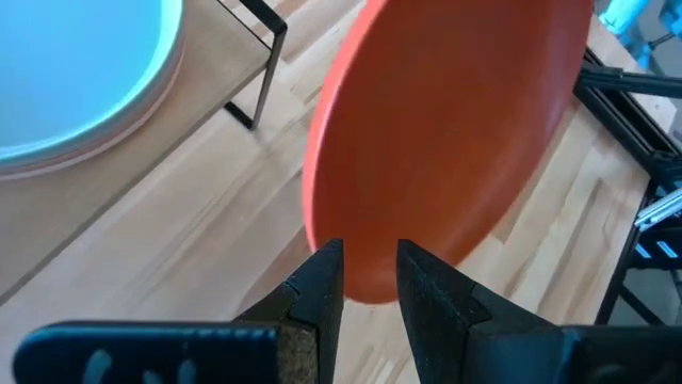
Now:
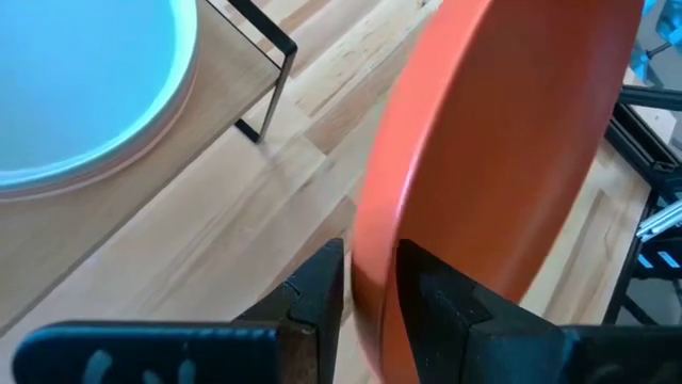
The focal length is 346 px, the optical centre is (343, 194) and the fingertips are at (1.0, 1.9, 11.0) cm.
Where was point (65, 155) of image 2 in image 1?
[52, 132]
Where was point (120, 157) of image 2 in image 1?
[104, 136]
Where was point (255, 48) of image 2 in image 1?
[249, 32]
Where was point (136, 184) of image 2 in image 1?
[122, 165]
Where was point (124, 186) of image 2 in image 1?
[108, 167]
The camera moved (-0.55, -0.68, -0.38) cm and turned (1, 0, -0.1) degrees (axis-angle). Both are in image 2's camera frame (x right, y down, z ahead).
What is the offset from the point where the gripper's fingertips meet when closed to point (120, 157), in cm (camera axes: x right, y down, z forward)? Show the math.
Match in image 1: (104, 136)
Lens distortion: small, but the shift is too small to rely on once the turn is undone
Depth by eye: about 17.2 cm
Right of the camera = (x - centre x) * depth / focal length = (120 - 343) * 17.2 / 346 = -11.1 cm
Down from the camera = (y - centre y) * depth / focal length = (157 - 194) * 17.2 / 346 = -1.8 cm
Offset = (right, down, depth) - fingertips = (-11.1, -1.8, 17.2) - (1.0, 1.9, 11.0) = (-12.1, -3.7, 6.2) cm
Between the fingers? no
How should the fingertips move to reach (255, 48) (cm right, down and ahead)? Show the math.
Match in image 1: (249, 32)
Lens distortion: small
With the camera's turn undone = (249, 32) rotated by (-1, 0, 0.1) degrees = (250, 39)
Shift in y = 39 - 48 = -9 px, too small to triangulate
Depth by eye: about 23.9 cm
Right of the camera = (x - centre x) * depth / focal length = (255 - 343) * 23.9 / 346 = -6.1 cm
Down from the camera = (y - centre y) * depth / focal length = (48 - 194) * 23.9 / 346 = -10.1 cm
Offset = (right, down, depth) - fingertips = (-6.1, -10.1, 23.9) - (1.0, 1.9, 11.0) = (-7.1, -12.0, 12.9) cm
Between the fingers? no
